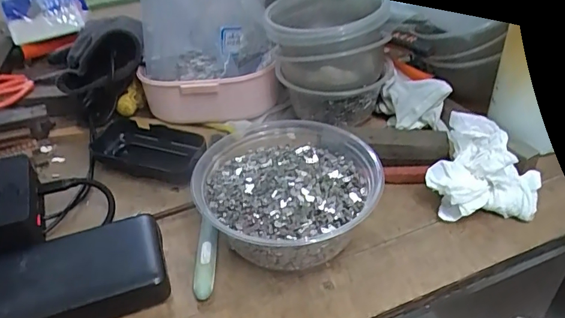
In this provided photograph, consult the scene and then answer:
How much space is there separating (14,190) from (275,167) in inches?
8.21

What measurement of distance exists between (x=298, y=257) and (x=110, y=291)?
0.127 m

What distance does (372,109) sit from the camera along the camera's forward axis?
47.8 cm

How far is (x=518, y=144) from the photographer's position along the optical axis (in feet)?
1.300

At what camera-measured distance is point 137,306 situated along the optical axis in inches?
12.60

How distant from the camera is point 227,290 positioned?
334 mm

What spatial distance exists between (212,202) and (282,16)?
0.733 ft

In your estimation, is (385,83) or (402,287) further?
(385,83)

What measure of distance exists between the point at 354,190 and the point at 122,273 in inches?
6.80

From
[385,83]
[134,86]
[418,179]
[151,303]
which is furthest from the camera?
[134,86]

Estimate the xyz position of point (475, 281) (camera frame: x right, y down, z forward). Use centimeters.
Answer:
(14.0, 8.9, 34.1)

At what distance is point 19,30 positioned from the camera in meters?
0.718

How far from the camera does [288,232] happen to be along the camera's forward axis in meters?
0.301

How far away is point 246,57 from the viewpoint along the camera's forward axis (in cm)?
52.5

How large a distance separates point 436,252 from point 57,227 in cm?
31.0

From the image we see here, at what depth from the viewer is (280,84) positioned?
480 mm

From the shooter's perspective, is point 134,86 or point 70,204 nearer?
point 70,204

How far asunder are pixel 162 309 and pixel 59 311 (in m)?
0.065

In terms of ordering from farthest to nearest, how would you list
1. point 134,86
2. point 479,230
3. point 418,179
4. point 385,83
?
point 134,86 > point 385,83 > point 418,179 > point 479,230

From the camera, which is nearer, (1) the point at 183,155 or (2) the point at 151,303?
(2) the point at 151,303

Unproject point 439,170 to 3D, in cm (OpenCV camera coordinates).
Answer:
(12.4, 0.9, 36.9)

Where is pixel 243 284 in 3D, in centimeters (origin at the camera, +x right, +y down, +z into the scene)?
(-2.8, 9.0, 33.7)

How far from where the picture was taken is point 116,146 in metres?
0.475
